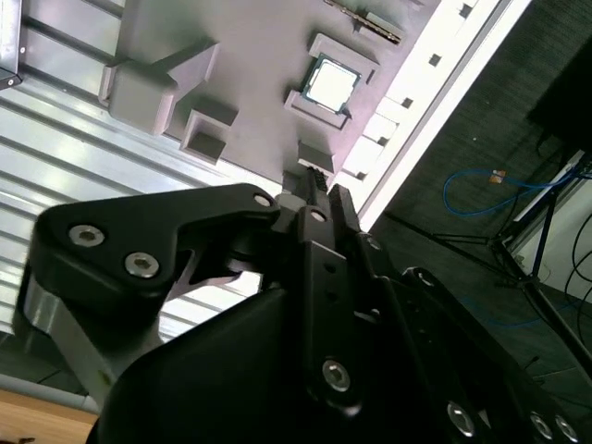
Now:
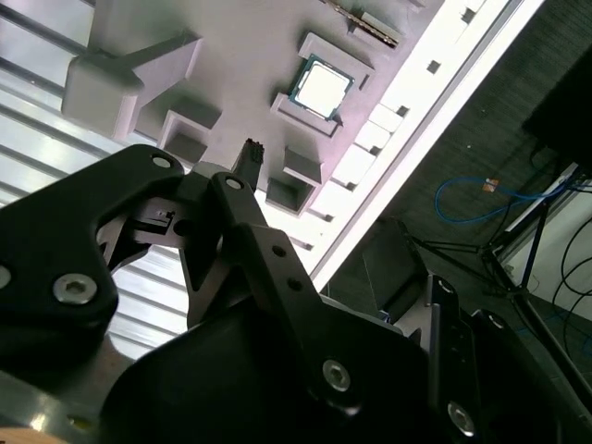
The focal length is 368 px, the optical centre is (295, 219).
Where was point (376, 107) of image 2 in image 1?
[382, 100]
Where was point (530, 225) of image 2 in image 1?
[539, 214]
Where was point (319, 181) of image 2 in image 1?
[332, 171]
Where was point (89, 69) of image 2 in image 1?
[132, 75]
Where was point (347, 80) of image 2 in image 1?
[354, 76]
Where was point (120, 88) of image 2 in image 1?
[160, 91]
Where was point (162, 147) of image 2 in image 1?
[186, 144]
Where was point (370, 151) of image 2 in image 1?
[378, 142]
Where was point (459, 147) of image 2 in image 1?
[465, 140]
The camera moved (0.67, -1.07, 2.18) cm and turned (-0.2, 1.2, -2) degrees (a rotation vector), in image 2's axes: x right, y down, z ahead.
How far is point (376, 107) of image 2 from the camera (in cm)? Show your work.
Match in image 1: (382, 100)
Lens distortion: small
Without the rotation = (382, 100) rotated by (0.2, -1.2, 2) degrees = (378, 102)
Shift in y = 102 - 107 = -5 px, too small to triangulate
Depth by eye ~ 30.1 cm
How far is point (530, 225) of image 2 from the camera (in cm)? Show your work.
Match in image 1: (539, 214)
Lens distortion: small
Without the rotation = (539, 214) rotated by (0.2, -1.2, 2) degrees = (528, 221)
Shift in y = 221 - 225 = -4 px, too small to triangulate
Depth by eye ~ 119.7 cm
